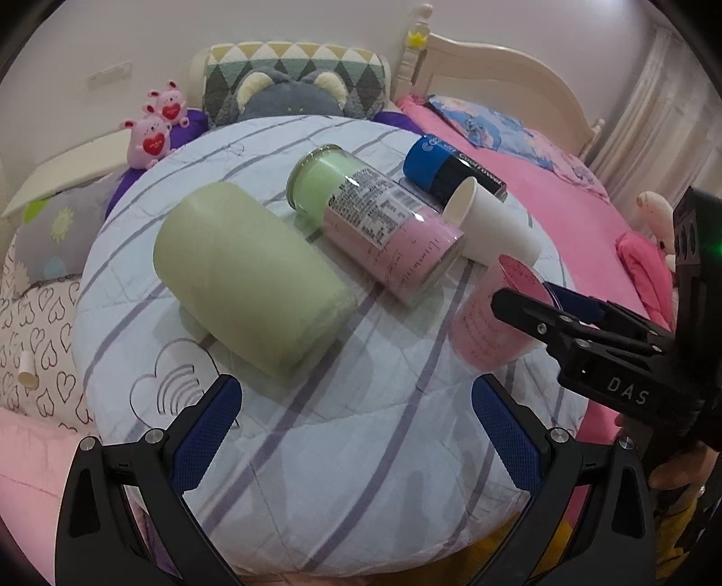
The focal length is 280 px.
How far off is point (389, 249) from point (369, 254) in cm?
1.7

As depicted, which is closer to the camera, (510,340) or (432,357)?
(510,340)

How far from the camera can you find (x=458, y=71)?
0.916 m

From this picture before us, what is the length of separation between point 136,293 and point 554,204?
3.704ft

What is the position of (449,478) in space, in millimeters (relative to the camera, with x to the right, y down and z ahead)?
(57, 112, 136)

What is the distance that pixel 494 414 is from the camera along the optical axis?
8.6cm

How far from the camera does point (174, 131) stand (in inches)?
21.54

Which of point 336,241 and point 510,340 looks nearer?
point 510,340

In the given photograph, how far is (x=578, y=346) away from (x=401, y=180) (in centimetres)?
27.9

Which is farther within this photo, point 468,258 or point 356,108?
point 356,108

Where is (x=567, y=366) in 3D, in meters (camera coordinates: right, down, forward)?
(0.083, 0.028, 0.083)

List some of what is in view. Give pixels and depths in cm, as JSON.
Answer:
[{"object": "pale green cup", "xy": [252, 279], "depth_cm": 11.8}, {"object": "white paper cup", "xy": [492, 221], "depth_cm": 20.2}, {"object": "blue-black can", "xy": [446, 169], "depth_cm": 26.1}]

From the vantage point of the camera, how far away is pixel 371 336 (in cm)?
18.4

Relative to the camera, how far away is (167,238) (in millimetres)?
119

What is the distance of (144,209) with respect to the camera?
0.672 feet

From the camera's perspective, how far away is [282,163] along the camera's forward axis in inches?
11.13

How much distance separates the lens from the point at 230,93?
0.676 m

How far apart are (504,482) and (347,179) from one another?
0.781 ft
